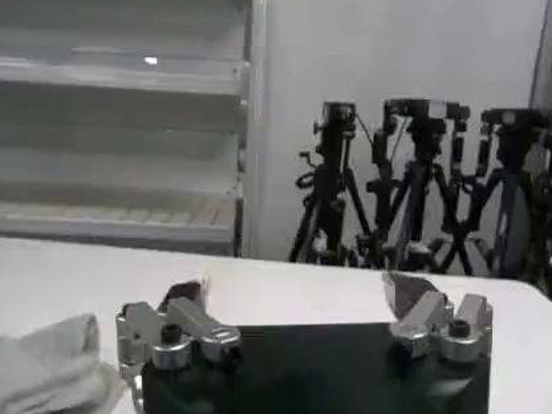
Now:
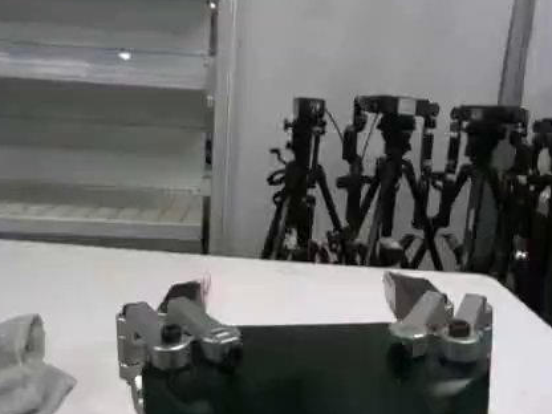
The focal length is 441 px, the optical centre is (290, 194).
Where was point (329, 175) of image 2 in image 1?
[359, 179]
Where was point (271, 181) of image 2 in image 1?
[299, 184]
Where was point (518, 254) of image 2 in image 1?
[551, 259]
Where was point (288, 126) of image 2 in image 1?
[318, 130]
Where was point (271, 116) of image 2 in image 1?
[301, 120]
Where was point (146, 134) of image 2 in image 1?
[177, 138]
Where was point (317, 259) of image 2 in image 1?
[346, 263]
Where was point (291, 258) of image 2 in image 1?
[319, 261]
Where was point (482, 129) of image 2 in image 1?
[514, 132]
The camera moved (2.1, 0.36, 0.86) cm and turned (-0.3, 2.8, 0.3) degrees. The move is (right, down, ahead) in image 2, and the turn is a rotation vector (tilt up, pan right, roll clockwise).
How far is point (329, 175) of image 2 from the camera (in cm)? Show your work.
Same point in image 1: (359, 179)
Lens distortion: small
Without the rotation = (359, 179) rotated by (0.3, -2.8, -0.3) degrees = (337, 176)
Parallax in x = 337 - 329 = 8 px, too small to triangulate
Depth by eye ≈ 161.6 cm
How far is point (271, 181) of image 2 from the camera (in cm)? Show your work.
Same point in image 1: (299, 184)
Lens distortion: small
Without the rotation = (299, 184) rotated by (0.3, -2.8, -0.3) degrees = (277, 182)
Parallax in x = 277 - 271 = 6 px, too small to triangulate
Depth by eye ≈ 142.6 cm
